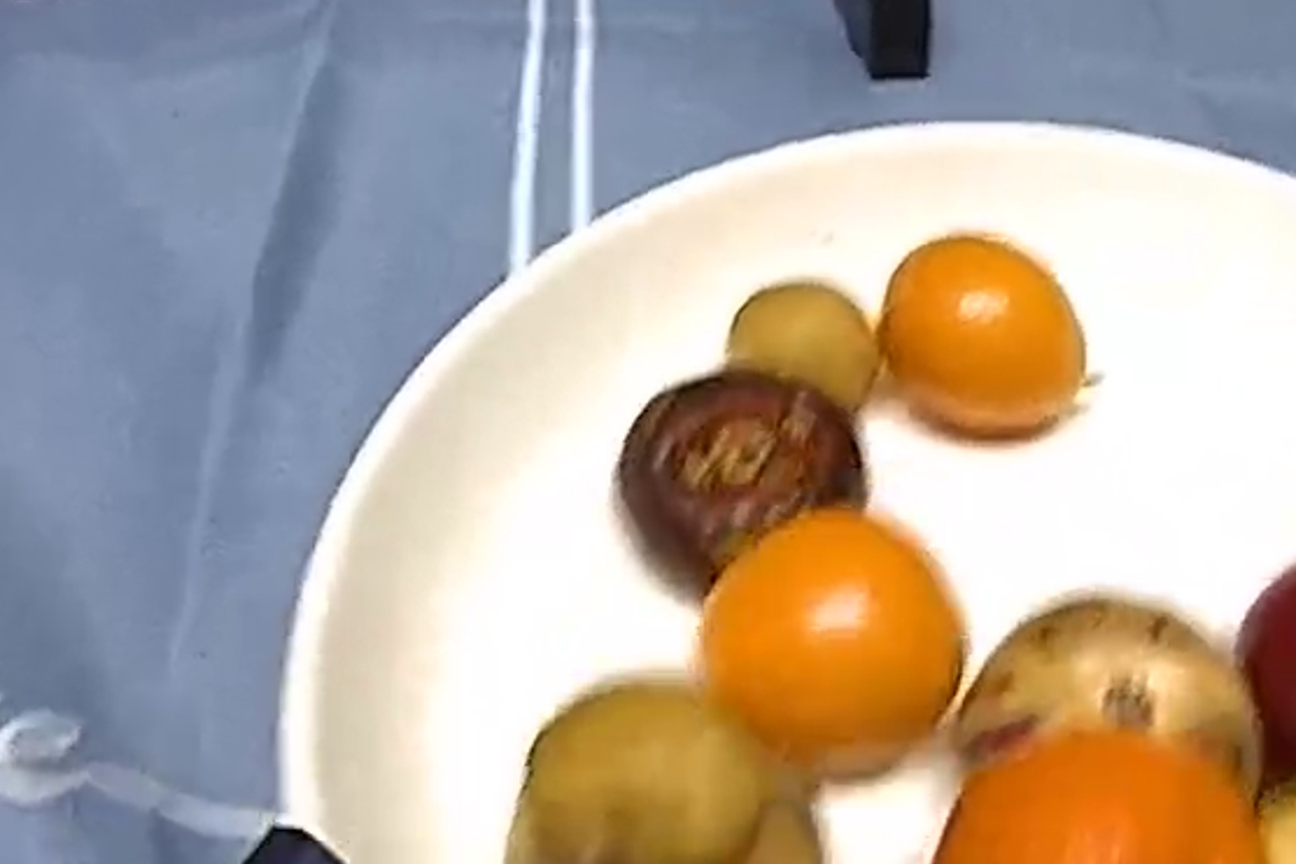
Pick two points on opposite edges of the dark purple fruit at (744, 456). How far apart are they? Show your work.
Actual span ≈ 3.9 cm
Opposite edges: (628, 520), (837, 406)
Span in pixels = √((837 - 628)² + (520 - 406)²) = 238 px
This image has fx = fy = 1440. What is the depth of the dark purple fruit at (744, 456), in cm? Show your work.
Depth = focal length · actual span / span in pixels = 1440 · 3.9 / 238 = 23.6 cm
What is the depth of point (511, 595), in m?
0.23
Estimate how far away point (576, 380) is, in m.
0.25
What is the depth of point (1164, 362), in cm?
28.6
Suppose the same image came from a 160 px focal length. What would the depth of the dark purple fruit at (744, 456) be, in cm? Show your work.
Depth = focal length · actual span / span in pixels = 160 · 3.9 / 238 = 2.6 cm
